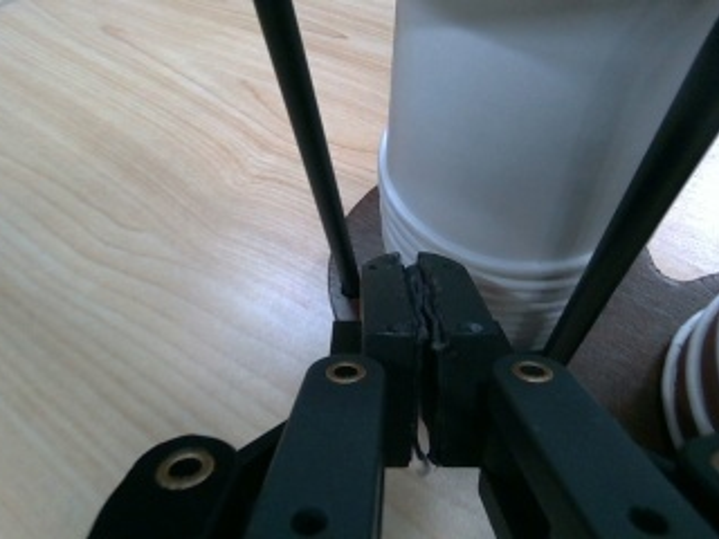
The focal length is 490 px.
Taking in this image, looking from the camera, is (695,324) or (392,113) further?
(695,324)

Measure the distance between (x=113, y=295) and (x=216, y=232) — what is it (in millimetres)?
45

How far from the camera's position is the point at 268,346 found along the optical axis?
0.553ft

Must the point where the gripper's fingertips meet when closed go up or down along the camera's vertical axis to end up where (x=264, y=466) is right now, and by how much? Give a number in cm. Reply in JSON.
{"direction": "down", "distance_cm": 1.9}

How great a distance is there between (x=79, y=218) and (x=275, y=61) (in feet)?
0.524

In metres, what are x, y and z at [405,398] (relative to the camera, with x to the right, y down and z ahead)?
(0.007, 0.020, 0.077)

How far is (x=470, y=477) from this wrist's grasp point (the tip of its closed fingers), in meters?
0.063

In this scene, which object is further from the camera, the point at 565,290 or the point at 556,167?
the point at 565,290

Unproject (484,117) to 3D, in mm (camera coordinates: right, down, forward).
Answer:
(23, -28, 88)

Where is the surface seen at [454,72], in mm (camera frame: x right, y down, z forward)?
(17, -35, 86)

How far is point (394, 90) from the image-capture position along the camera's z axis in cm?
10.6

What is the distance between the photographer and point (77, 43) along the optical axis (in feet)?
0.956

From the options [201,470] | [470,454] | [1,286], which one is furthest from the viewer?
[1,286]

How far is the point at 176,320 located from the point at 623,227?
0.509 feet

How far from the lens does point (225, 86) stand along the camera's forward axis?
254mm

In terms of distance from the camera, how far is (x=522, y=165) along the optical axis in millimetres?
91

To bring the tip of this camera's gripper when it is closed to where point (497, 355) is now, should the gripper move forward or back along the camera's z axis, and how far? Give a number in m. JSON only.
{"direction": "back", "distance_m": 0.037}

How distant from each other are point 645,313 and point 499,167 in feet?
0.296

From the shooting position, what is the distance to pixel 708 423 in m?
0.110

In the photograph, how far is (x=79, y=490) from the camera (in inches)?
5.83

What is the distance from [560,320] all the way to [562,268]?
28 mm

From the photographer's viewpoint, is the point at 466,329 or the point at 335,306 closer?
the point at 466,329

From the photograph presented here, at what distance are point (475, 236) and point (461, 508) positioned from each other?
8.5 cm

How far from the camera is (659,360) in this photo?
0.462ft

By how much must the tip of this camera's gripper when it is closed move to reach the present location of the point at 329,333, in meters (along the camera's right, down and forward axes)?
(-0.021, 0.016, 0.057)

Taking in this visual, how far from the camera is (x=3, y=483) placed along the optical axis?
0.151m

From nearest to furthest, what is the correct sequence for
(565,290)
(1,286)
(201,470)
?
(201,470) → (565,290) → (1,286)
